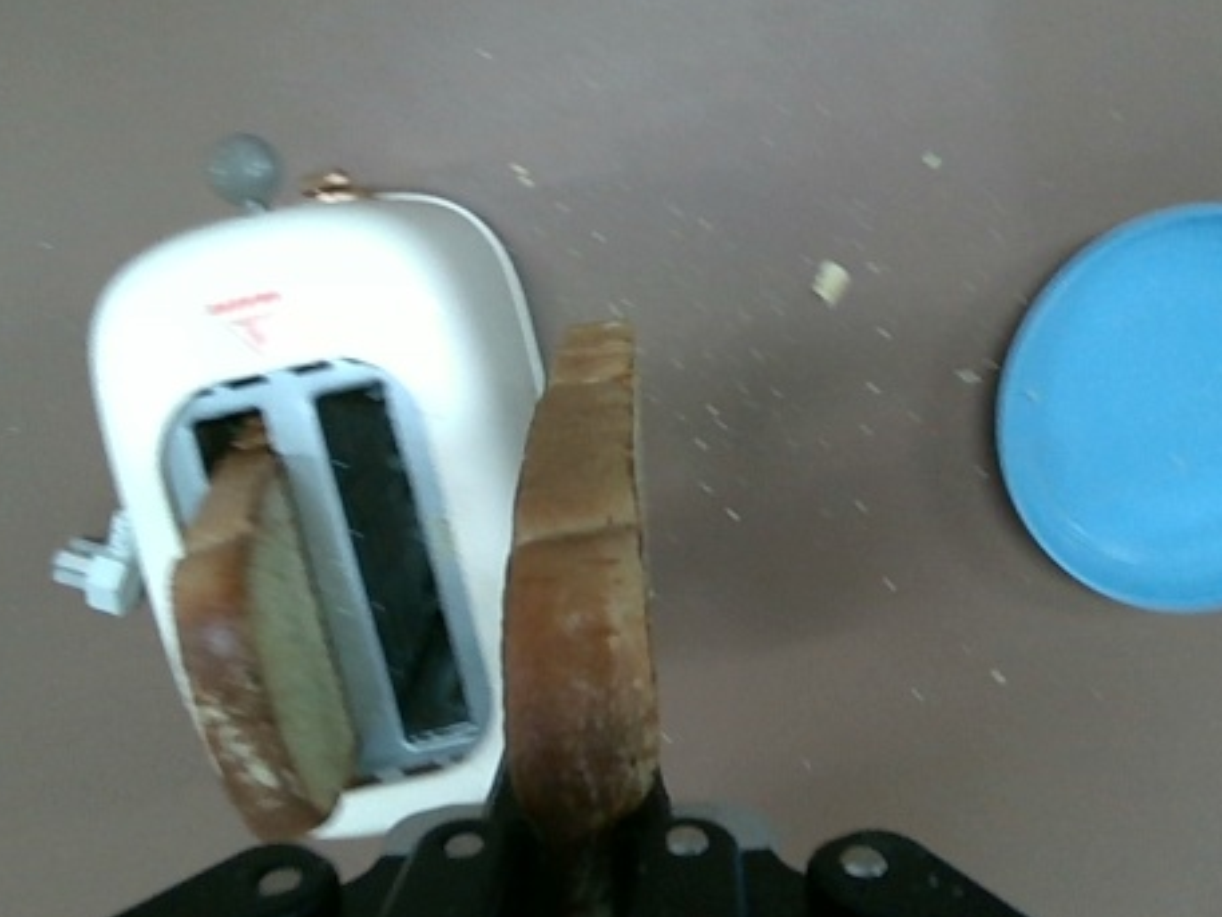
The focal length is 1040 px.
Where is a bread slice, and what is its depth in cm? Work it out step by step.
Location: (271, 712)
Edges: (210, 483), (303, 831)
Span in the image = sqrt((303 - 210)**2 + (831 - 483)**2) = 360 px
Physical span ~ 10.7 cm
Distance = focal length * physical span / span in the image = 1040 * 10.7 / 360 = 30.9 cm
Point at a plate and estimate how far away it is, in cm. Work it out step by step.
Location: (1204, 372)
Edges: (1200, 207), (1200, 608)
Span in the image = 608 - 207 = 401 px
Physical span ~ 19.9 cm
Distance = focal length * physical span / span in the image = 1040 * 19.9 / 401 = 51.6 cm
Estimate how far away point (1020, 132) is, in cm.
49.4
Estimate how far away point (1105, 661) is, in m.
0.538
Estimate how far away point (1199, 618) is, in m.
0.537
